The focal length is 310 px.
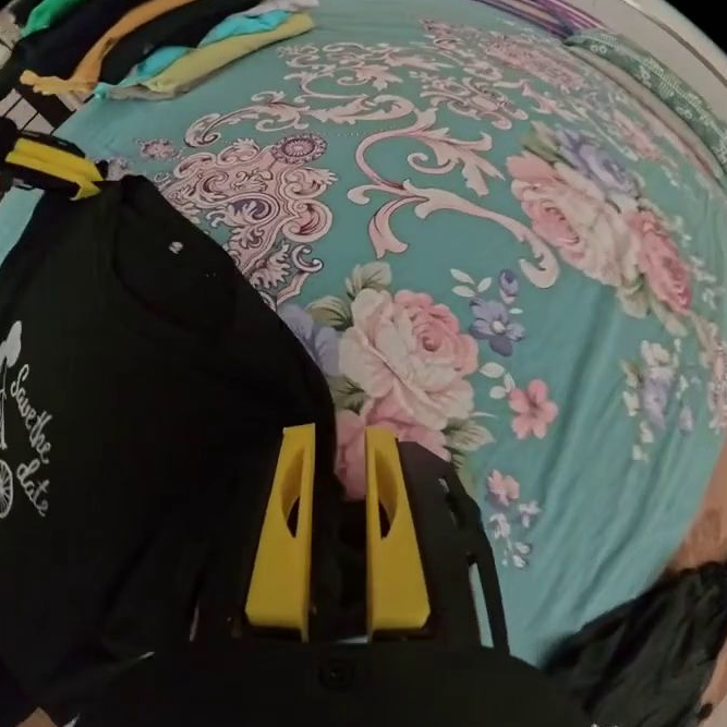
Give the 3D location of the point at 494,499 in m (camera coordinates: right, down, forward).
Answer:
(0.113, 0.108, 0.227)

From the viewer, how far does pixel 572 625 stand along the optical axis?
19.9 cm

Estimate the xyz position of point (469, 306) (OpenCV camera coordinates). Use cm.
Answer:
(9.2, -5.2, 26.4)

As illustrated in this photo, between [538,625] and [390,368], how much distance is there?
11.57 inches

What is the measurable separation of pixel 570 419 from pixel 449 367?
12.8cm

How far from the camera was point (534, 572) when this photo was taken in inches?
8.44

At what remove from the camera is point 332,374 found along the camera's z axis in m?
0.245

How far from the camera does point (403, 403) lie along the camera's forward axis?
0.790 ft

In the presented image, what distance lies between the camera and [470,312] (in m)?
0.263

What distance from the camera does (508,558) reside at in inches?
8.52

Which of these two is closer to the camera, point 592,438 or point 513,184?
point 592,438

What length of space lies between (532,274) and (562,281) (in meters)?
0.038

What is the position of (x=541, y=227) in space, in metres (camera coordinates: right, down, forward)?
(0.192, -0.156, 0.295)

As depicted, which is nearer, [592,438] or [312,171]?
[592,438]

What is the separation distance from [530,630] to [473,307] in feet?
1.036

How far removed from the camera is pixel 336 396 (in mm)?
241

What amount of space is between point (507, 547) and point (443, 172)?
377 mm

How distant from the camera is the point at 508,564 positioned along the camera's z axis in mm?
216

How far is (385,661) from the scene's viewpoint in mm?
37

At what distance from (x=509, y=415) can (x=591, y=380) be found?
0.104 meters
